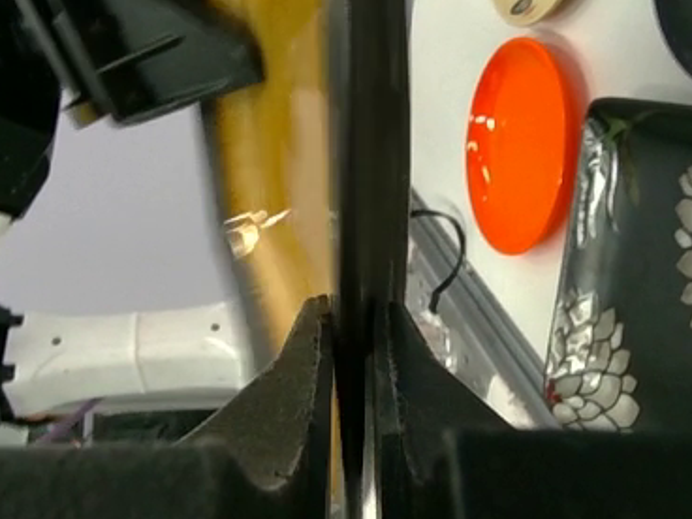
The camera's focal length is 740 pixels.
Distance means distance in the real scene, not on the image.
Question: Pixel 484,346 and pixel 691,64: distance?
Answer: 0.293 m

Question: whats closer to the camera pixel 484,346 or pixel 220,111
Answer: Pixel 220,111

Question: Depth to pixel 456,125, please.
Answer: 0.642 m

